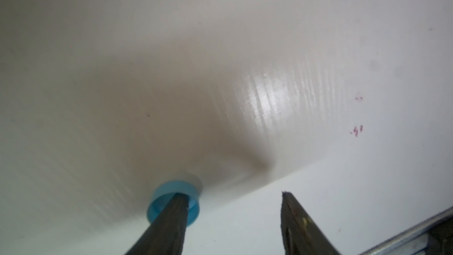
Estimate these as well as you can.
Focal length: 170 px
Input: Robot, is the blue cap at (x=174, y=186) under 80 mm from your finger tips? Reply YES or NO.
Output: YES
